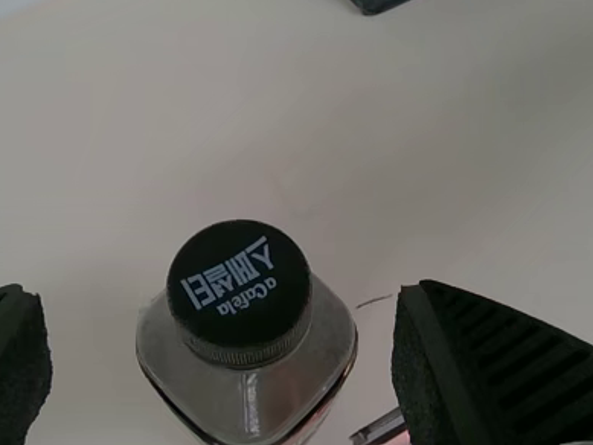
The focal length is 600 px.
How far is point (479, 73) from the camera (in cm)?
40.3
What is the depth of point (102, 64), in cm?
41.0
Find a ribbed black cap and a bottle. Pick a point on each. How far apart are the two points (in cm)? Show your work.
Ribbed black cap: at (238, 285), depth ≈ 15.8 cm
Bottle: at (246, 343), depth ≈ 15.1 cm
Difference in the image plane ≈ 1.4 cm
Depth difference = 15.8 - 15.1 = 0.7 cm
Total distance = sqrt(difference in the image plane^2 + depth difference^2) = sqrt(1.4^2 + 0.7^2) = 1.6 cm
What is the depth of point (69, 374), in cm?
31.7
